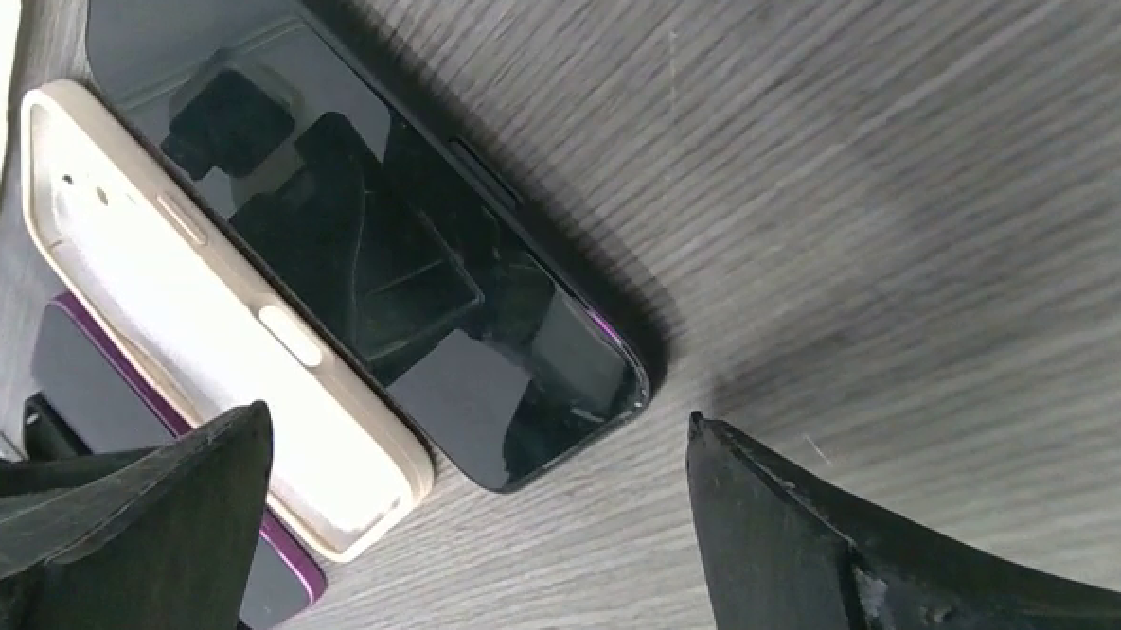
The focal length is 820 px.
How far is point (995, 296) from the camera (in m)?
0.114
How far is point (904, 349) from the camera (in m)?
0.126
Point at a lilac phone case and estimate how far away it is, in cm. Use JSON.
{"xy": [116, 356], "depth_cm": 29.7}
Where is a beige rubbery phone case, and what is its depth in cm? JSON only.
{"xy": [216, 341], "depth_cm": 24.5}
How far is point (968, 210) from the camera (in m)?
0.111
